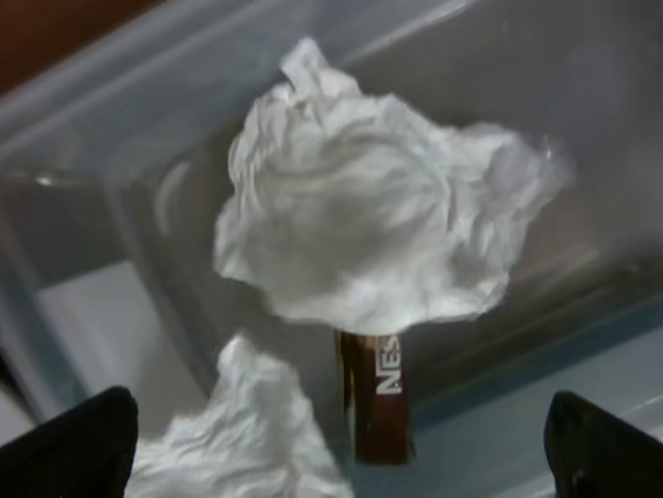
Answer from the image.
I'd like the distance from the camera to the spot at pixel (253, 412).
6.6 in

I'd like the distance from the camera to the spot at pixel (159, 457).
6.4 in

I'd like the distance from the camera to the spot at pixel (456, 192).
7.2 in

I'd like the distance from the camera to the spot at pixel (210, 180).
9.3 in

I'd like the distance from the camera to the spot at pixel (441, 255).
6.8 in

